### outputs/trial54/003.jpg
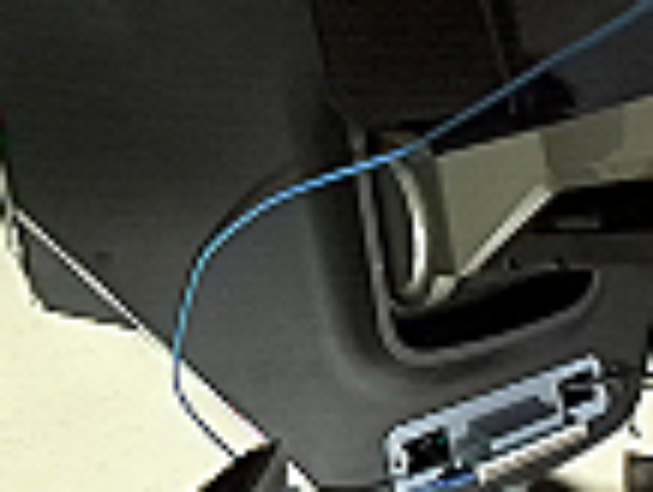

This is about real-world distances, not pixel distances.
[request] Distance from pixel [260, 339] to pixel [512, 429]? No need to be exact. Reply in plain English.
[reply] The direct distance between pixel [512, 429] and pixel [260, 339] works out to 229 mm.
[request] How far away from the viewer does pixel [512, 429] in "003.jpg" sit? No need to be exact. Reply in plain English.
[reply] The camera sees pixel [512, 429] in "003.jpg" at a depth of 453 mm.
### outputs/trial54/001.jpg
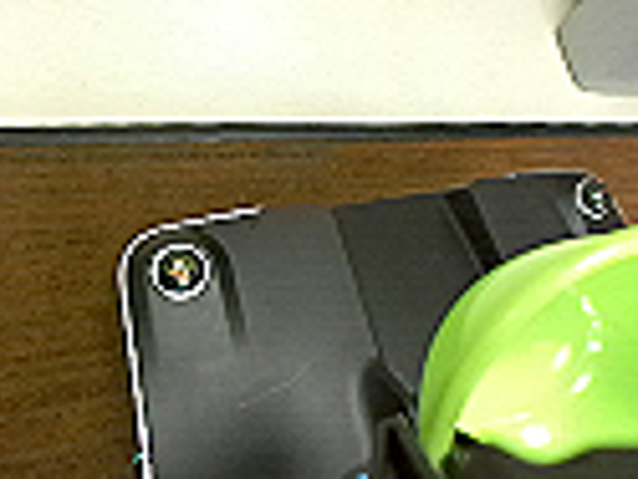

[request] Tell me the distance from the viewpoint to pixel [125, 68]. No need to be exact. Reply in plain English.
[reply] The range from the camera to pixel [125, 68] is 826 mm.
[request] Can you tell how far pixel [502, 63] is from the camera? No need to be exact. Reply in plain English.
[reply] The depth of pixel [502, 63] is 1036 mm.
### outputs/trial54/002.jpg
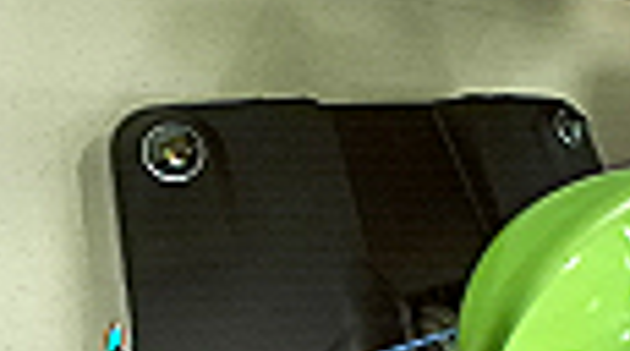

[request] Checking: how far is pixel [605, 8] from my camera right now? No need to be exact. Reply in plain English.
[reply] Pixel [605, 8] sits 1298 mm from the camera.
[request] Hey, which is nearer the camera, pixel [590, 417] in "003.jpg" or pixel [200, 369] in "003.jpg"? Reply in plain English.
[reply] Between pixel [590, 417] in "003.jpg" and pixel [200, 369] in "003.jpg", the one more in the foreground is pixel [200, 369] in "003.jpg".
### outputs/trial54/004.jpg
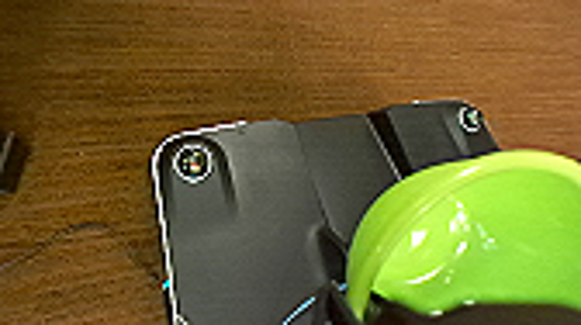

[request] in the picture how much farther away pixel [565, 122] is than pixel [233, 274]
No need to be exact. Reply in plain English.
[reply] How much farther pixel [565, 122] is than pixel [233, 274] from the camera: 598 mm.
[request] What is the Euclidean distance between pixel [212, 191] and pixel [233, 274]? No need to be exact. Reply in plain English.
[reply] The Euclidean distance from pixel [212, 191] to pixel [233, 274] measures 121 mm.
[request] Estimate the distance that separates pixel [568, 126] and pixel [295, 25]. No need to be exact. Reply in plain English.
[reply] The straight-line distance between pixel [568, 126] and pixel [295, 25] is 941 mm.
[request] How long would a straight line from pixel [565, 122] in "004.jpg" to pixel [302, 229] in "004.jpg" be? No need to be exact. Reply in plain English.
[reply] The Euclidean distance from pixel [565, 122] in "004.jpg" to pixel [302, 229] in "004.jpg" measures 1067 mm.
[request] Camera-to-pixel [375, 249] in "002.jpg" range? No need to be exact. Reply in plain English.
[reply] From where the picture was taken, pixel [375, 249] in "002.jpg" is about 543 mm away.
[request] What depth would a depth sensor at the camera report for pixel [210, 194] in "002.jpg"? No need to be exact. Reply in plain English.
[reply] The camera sees pixel [210, 194] in "002.jpg" at a depth of 482 mm.
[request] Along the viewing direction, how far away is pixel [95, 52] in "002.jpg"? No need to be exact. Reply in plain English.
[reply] Pixel [95, 52] in "002.jpg" has a depth from the camera of 789 mm.
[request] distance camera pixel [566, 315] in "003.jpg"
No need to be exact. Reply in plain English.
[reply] The camera's distance to pixel [566, 315] in "003.jpg" comes out to 454 mm.
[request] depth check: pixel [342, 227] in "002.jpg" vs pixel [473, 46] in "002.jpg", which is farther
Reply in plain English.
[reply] Between pixel [342, 227] in "002.jpg" and pixel [473, 46] in "002.jpg", the object deeper in the scene is pixel [473, 46] in "002.jpg".
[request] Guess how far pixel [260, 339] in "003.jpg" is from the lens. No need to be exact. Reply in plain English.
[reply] As far as I can tell, pixel [260, 339] in "003.jpg" is 398 mm from the camera.
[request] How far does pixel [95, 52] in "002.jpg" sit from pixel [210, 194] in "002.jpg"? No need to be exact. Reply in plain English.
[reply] Pixel [210, 194] in "002.jpg" and pixel [95, 52] in "002.jpg" are 436 mm apart.
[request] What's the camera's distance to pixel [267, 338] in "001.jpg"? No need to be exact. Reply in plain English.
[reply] The camera sees pixel [267, 338] in "001.jpg" at a depth of 456 mm.
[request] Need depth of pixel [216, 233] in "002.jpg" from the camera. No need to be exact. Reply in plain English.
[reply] In camera coordinates, pixel [216, 233] in "002.jpg" has a depth of 473 mm.
